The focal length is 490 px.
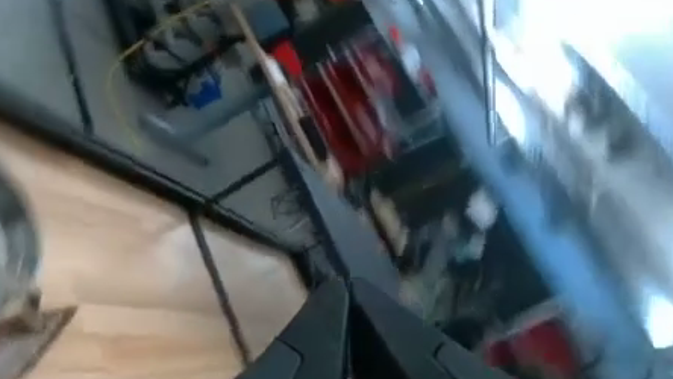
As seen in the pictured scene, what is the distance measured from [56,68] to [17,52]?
0.728 feet

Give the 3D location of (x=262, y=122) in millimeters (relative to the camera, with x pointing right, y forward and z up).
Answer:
(-660, 4369, 594)

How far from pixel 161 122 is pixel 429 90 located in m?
2.18

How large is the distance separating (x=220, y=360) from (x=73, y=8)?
2890 mm

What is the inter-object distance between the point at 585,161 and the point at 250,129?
8.787 ft

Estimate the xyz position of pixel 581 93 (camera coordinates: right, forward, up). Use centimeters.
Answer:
(173.2, 363.0, 67.8)

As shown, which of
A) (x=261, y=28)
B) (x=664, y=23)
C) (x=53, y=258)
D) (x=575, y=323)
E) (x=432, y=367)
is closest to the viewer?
(x=432, y=367)

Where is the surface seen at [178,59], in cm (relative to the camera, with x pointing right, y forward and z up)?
(-97.1, 298.4, 78.9)

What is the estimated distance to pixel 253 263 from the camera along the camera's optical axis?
0.65 metres

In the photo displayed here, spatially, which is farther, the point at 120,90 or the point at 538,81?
the point at 538,81

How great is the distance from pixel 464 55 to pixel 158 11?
7.725ft

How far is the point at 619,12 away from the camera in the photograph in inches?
128.10

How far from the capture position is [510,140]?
3.85m

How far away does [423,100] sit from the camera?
13.263 ft

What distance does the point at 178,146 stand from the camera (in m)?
2.95

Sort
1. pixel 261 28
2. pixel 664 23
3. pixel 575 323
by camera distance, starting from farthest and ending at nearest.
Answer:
1. pixel 575 323
2. pixel 664 23
3. pixel 261 28

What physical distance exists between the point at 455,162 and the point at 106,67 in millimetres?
2563

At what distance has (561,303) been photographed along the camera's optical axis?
11.649ft

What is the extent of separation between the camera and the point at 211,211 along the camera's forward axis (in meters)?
0.58

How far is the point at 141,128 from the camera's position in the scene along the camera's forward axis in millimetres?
2680

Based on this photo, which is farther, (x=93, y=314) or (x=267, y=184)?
(x=267, y=184)

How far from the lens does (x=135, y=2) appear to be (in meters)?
3.05

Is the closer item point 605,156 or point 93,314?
point 93,314
